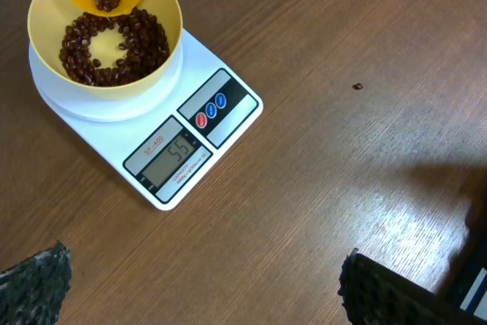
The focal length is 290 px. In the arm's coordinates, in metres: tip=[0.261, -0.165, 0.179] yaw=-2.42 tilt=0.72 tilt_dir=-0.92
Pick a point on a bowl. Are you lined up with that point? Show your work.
Bowl: at (52, 13)
Where the gripper would land if lowered straight down: (194, 249)
Offset right in the image ≈ -0.126 m
Offset up in the image ≈ 0.190 m
Image right, in the arm's axes = (cos(yaw), sin(yaw)) = (cos(-2.42), sin(-2.42)) = (-0.751, -0.661)
Image up, in the arm's axes = (-sin(yaw), cos(yaw)) = (0.661, -0.751)
Move = offset right · image right + offset up · image up = -0.126 · (-0.751, -0.661) + 0.190 · (0.661, -0.751) = (0.220, -0.059) m
Goal = tip + move = (0.261, -0.165) + (0.220, -0.059) = (0.481, -0.224) m
Distance to move = √(0.220² + (-0.059)²) = 0.228 m
Lined up (within 0.02 m)? 0.228 ≥ 0.02, so no
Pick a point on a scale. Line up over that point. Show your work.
Scale: at (160, 134)
Where the gripper would land if lowered straight down: (194, 249)
Offset right in the image ≈ -0.036 m
Offset up in the image ≈ 0.106 m
Image right, in the arm's axes = (cos(yaw), sin(yaw)) = (cos(-2.42), sin(-2.42)) = (-0.751, -0.661)
Image up, in the arm's axes = (-sin(yaw), cos(yaw)) = (0.661, -0.751)
Move = offset right · image right + offset up · image up = -0.036 · (-0.751, -0.661) + 0.106 · (0.661, -0.751) = (0.097, -0.056) m
Goal = tip + move = (0.261, -0.165) + (0.097, -0.056) = (0.358, -0.221) m
Distance to move = √(0.097² + (-0.056)²) = 0.112 m
Lined up before moving (within 0.02 m)? 0.112 ≥ 0.02, so no
